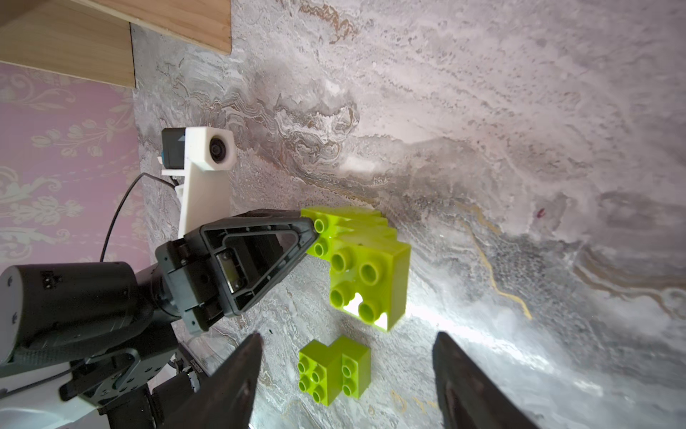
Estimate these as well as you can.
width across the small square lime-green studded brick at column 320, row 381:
34 millimeters
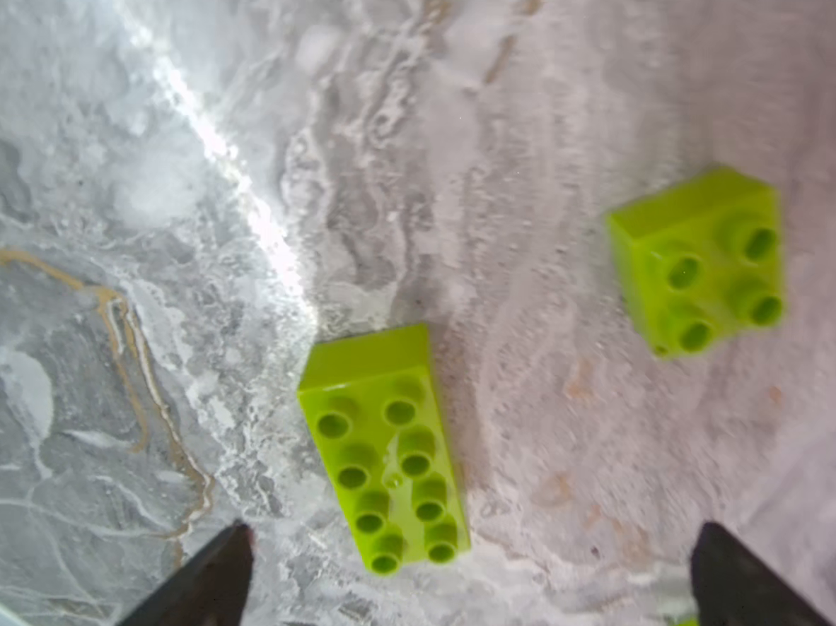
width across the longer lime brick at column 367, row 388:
31 millimeters
